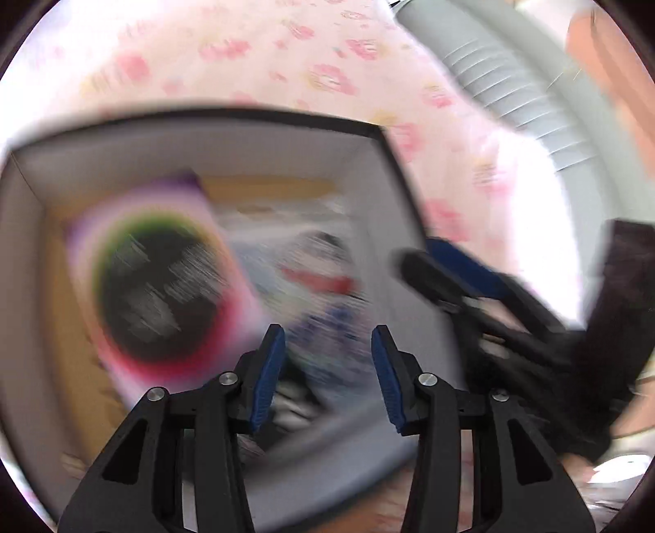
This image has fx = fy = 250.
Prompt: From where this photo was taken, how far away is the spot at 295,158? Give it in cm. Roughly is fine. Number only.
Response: 20

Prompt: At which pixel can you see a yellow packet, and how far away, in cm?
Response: not visible

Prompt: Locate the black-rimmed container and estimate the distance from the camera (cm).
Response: 287,117, 15 centimeters

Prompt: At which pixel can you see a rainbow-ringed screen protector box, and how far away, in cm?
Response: 164,287, 12 centimeters

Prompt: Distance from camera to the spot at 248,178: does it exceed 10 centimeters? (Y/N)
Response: Y

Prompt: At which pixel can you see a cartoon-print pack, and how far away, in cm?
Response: 319,283, 19 centimeters

